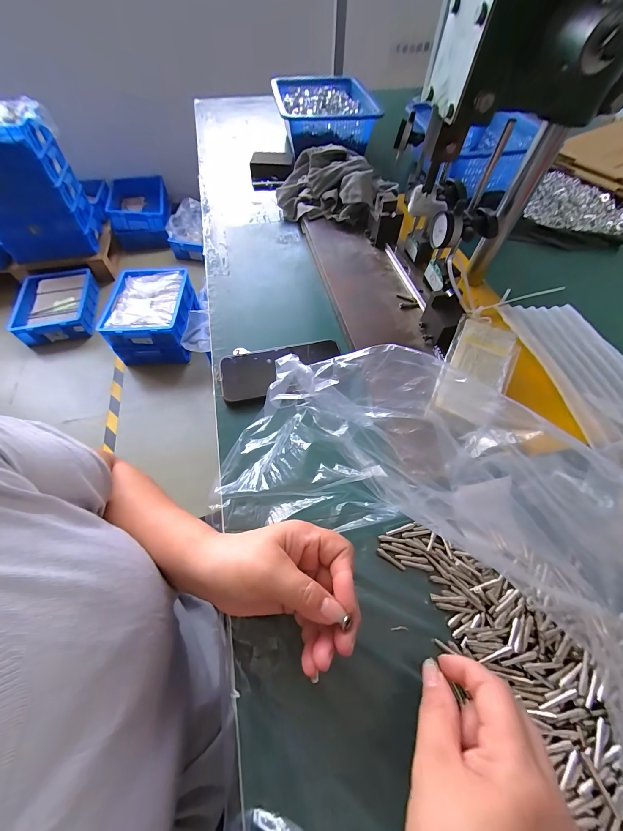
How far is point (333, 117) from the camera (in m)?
0.683
